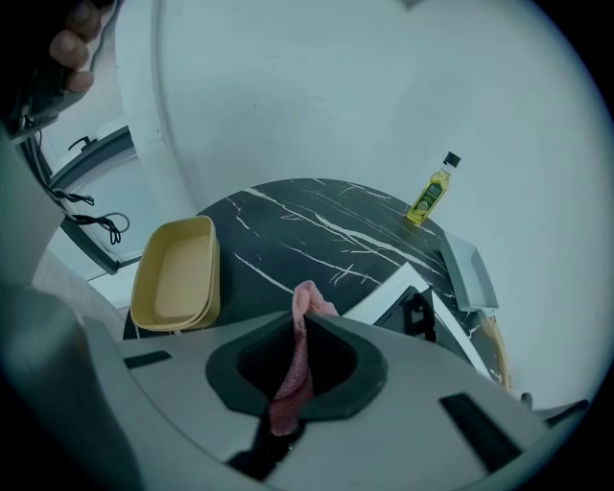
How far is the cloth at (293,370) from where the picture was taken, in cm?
9.1
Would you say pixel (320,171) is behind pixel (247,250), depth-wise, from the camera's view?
yes
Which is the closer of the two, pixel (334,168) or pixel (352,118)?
pixel (352,118)
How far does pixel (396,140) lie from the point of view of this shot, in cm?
55.6
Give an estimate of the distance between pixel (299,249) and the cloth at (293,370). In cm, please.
18.4
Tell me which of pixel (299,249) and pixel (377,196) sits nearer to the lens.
pixel (299,249)
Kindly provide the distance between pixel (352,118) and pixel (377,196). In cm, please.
44.4
